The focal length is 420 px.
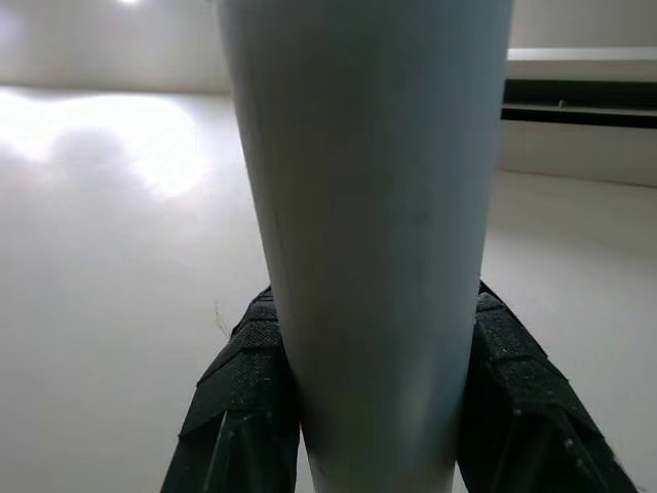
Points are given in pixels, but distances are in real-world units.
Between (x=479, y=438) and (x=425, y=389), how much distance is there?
0.015 meters

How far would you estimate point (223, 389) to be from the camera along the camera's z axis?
0.207 feet

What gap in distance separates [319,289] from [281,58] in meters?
0.030

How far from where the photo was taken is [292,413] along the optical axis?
0.230ft

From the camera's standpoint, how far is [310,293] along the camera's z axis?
0.188 ft

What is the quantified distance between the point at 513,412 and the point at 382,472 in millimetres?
25

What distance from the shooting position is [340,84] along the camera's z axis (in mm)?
52

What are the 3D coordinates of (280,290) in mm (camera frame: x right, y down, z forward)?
(-7, 7, 60)

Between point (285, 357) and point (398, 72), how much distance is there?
4.7 centimetres

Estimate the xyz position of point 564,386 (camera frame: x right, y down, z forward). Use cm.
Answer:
(3.4, 2.2, 6.1)

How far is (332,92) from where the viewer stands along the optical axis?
5.2 centimetres

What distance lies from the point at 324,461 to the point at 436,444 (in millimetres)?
20

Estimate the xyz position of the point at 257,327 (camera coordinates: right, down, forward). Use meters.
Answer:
(-0.013, 0.015, 0.073)

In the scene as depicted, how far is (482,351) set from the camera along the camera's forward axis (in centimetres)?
6.7

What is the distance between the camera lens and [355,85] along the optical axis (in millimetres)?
51

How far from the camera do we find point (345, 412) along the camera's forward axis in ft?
0.206

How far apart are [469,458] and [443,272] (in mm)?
37

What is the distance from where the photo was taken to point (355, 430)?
6.4 centimetres
